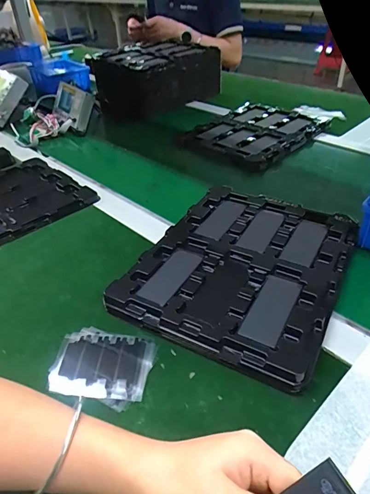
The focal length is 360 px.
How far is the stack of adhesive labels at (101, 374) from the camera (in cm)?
34.9
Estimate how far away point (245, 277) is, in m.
0.425
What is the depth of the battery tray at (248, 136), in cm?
78.1
